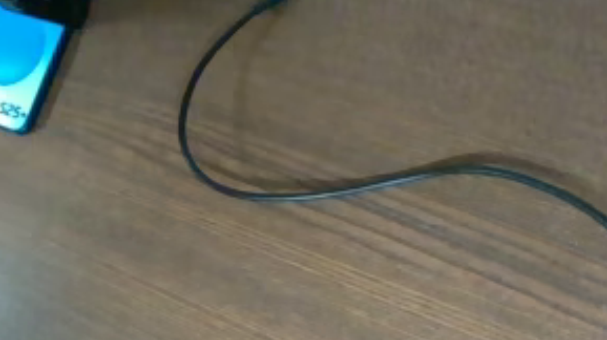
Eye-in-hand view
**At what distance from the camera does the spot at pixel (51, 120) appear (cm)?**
~44.0 cm

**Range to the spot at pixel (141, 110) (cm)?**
~42.9 cm

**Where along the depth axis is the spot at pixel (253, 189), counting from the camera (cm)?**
~40.1 cm

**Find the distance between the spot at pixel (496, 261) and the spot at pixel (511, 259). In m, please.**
~0.007 m

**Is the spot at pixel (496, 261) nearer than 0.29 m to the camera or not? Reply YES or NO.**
NO

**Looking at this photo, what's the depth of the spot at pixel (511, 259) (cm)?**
~36.5 cm

